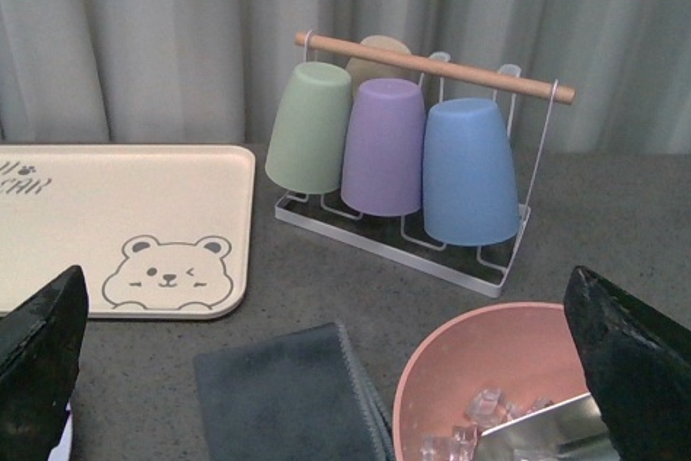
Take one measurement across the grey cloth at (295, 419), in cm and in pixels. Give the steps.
Physical size ~ 12.0 cm
Opposite edges: (207, 441), (379, 399)
Size in the image = sqrt((379 - 207)**2 + (441 - 399)**2) = 177 px
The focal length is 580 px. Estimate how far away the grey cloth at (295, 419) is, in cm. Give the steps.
Depth = focal length * physical size / size in the image = 580 * 12.0 / 177 = 39.3 cm
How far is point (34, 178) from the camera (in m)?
0.68
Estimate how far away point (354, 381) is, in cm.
41.3
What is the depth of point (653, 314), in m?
0.09
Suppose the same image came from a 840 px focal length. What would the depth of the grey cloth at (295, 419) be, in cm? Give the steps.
Depth = focal length * physical size / size in the image = 840 * 12.0 / 177 = 56.9 cm
